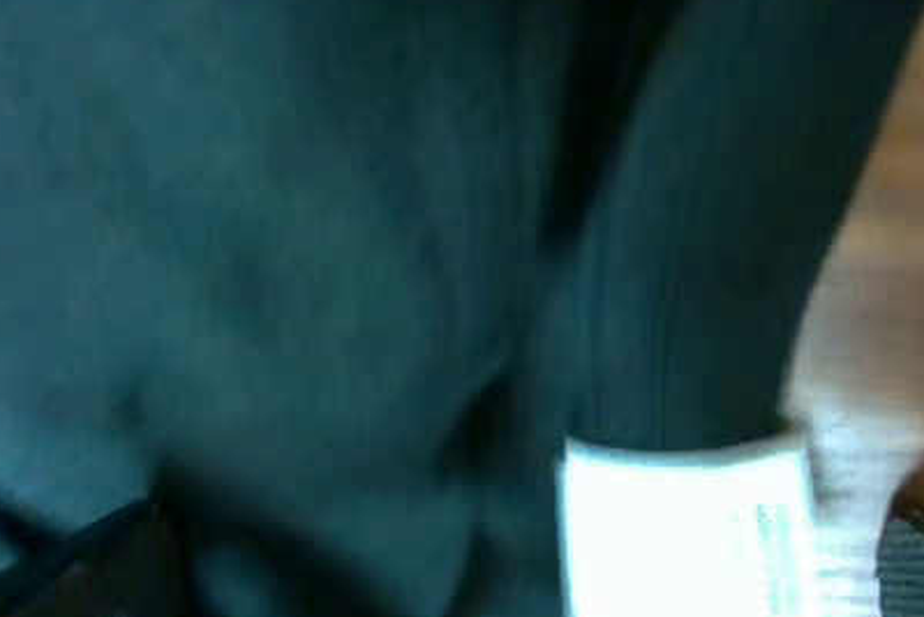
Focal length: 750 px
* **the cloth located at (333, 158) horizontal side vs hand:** Left
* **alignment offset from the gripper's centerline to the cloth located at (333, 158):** Left: 0.8 in; up: 1.9 in
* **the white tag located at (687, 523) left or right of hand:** Right
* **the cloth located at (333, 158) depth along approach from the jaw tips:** 0.3 in
